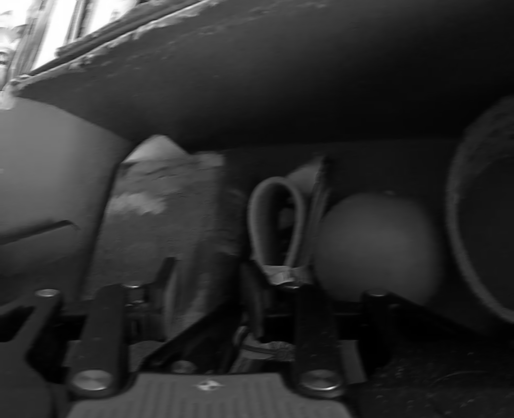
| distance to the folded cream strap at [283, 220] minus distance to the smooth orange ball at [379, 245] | 3.8 centimeters |
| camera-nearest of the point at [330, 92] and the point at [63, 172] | the point at [330, 92] |
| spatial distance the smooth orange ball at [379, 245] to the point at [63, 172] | 17.8 centimeters |
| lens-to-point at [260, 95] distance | 16.5 centimeters |
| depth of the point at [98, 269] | 22.1 centimeters |
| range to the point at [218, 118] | 19.7 centimeters |
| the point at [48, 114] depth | 19.7 centimeters |
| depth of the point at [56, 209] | 20.7 centimeters |
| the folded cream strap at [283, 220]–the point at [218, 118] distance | 6.4 centimeters |
